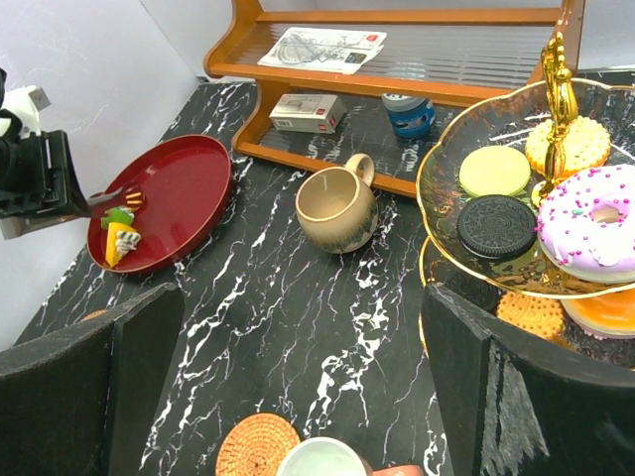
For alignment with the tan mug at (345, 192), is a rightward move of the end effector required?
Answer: Yes
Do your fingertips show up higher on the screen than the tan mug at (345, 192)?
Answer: No.
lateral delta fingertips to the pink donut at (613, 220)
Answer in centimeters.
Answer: Probably 16.4 cm to the right.
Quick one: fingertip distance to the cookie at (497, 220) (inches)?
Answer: The fingertips are 6.3 in from the cookie at (497, 220).
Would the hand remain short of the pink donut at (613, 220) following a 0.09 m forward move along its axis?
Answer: No
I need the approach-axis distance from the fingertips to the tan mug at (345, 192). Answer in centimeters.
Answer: 32.0 cm more.
